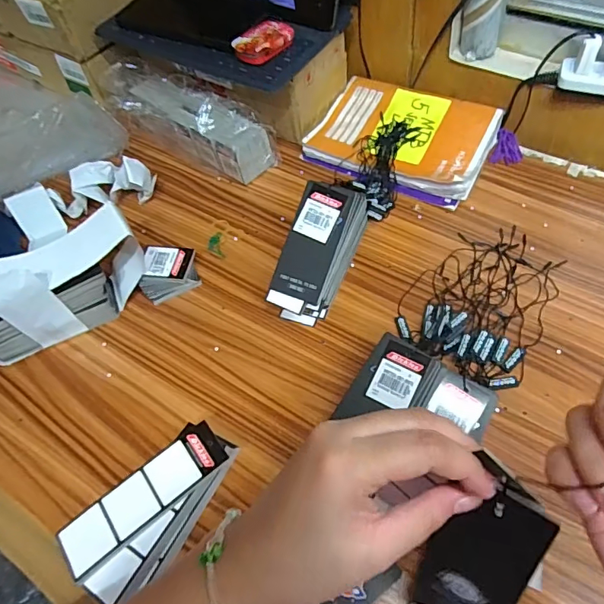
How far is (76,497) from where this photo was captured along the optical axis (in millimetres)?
416

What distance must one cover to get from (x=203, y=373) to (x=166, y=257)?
0.421ft

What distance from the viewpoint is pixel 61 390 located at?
1.522ft

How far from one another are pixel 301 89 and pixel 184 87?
0.460ft

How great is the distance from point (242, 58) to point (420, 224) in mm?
262

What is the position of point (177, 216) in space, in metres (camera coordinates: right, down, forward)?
(-0.140, -0.100, 0.564)

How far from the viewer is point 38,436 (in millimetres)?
440

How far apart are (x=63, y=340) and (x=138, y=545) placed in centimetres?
22.1

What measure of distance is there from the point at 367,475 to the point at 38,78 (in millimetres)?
761

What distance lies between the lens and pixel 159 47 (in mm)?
564

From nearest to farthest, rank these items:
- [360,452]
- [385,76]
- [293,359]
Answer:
[360,452], [293,359], [385,76]

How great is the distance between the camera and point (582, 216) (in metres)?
0.485

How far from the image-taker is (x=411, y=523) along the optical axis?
0.705 feet

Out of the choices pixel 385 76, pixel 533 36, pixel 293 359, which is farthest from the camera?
pixel 385 76

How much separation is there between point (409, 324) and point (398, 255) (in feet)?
0.276

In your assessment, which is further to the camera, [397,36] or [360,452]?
[397,36]

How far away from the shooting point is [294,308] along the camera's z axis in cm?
43.9

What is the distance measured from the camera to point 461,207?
1.680 ft

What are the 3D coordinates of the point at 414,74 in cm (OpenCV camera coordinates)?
(14.4, -29.0, 58.4)

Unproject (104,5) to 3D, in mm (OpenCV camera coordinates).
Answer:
(-238, -363, 590)

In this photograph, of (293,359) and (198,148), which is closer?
(293,359)

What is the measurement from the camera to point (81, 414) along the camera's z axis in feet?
1.469

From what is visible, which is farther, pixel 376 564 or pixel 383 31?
pixel 383 31
